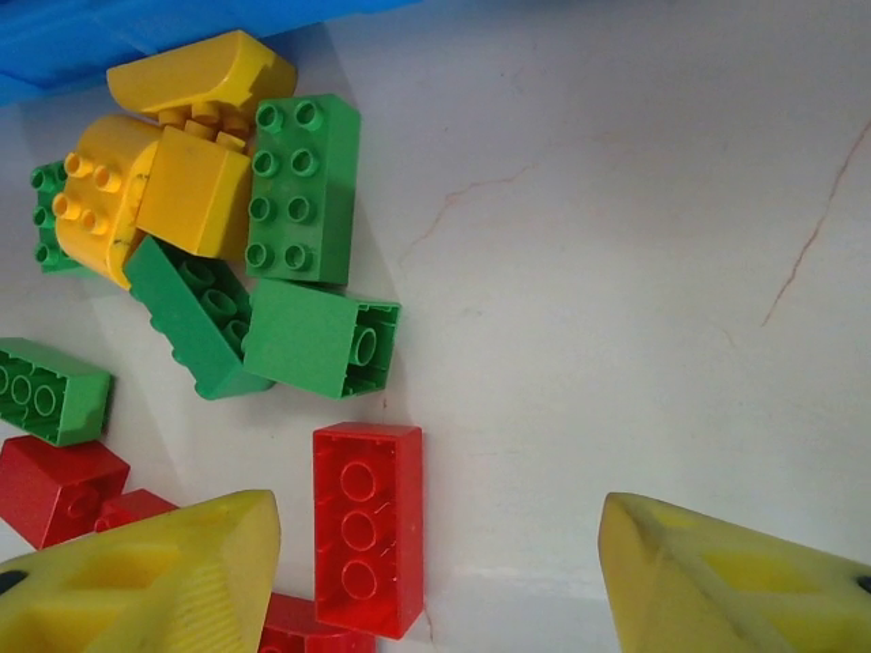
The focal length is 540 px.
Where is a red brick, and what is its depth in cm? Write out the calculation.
Location: (365, 524)
Edges: (315, 531), (423, 531)
Size in pixels = 423 - 315 = 108 px
Physical size ≈ 3.6 cm
Distance from the camera = focal length · physical size / size in pixels = 540 · 3.6 / 108 = 18.0 cm
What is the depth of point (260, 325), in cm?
17.4
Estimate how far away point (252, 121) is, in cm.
20.4
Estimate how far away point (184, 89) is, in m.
0.186
